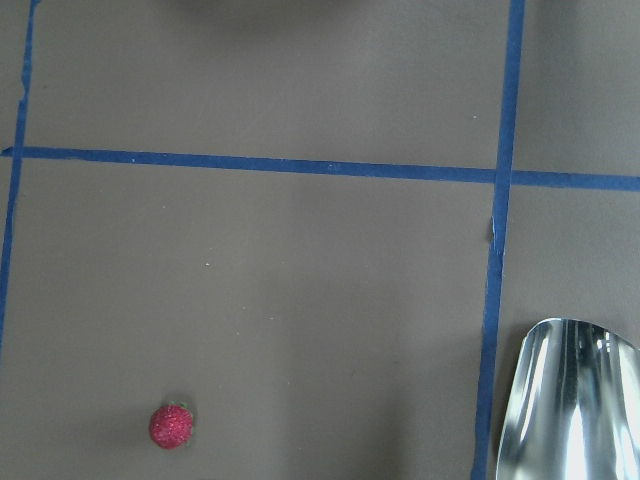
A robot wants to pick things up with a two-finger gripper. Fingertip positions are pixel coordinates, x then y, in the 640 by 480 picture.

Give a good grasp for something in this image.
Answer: [[154, 401], [199, 442]]

